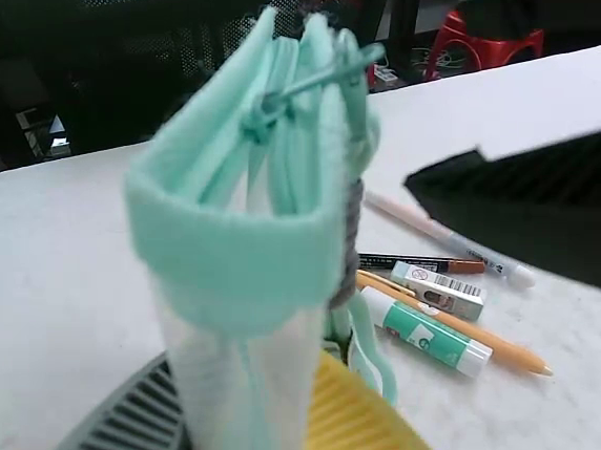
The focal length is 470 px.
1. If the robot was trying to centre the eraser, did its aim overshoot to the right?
no
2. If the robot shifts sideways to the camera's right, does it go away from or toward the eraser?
toward
